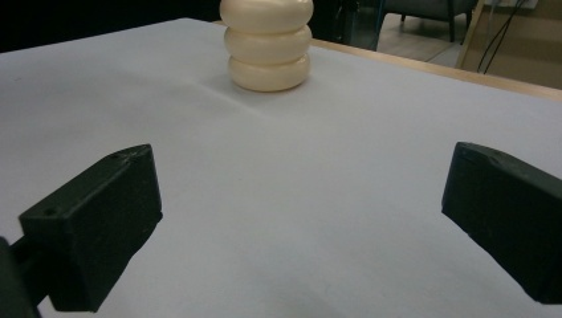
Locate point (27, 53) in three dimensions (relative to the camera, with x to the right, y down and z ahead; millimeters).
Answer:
(-415, -172, 469)

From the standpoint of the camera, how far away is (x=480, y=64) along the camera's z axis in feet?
4.21

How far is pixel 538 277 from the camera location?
66mm

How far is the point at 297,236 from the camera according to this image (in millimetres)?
176

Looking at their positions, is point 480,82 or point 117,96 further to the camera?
point 480,82

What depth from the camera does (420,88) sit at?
0.34 m

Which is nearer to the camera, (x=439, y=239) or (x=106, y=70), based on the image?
(x=439, y=239)

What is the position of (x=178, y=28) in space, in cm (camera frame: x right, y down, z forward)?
(-21.2, -27.0, 59.4)

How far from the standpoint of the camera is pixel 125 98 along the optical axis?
33.4cm

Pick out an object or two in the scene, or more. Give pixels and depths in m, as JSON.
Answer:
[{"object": "cup", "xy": [267, 44], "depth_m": 0.303}]

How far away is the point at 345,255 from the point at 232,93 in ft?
0.78

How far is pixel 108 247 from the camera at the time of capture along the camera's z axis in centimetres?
6.5

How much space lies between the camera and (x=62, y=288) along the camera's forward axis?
5.8cm

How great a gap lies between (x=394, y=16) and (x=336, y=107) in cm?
409.8

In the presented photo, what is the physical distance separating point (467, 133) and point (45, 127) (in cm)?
40.5

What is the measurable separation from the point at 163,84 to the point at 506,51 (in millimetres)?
1424

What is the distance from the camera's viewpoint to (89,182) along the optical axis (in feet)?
0.21

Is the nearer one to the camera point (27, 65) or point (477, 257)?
point (477, 257)
